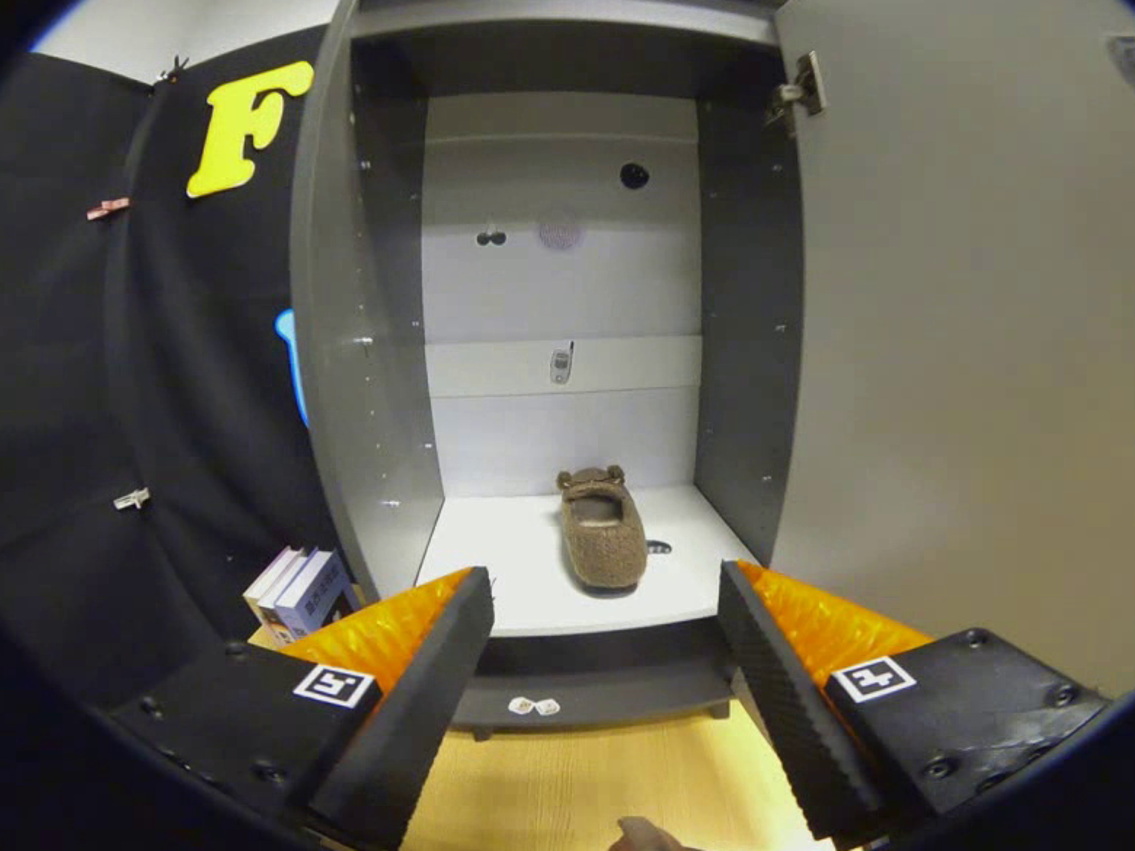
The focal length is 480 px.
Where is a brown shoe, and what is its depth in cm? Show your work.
Location: (601, 530)
Edges: (561, 536), (642, 525)
Size in pixels = √((642 - 561)² + (536 - 525)²) = 82 px
Actual size ≈ 7.4 cm
Depth = focal length · actual size / size in pixels = 480 · 7.4 / 82 = 43.3 cm
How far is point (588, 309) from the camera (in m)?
0.572
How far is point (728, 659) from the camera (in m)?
0.466
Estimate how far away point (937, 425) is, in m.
0.208
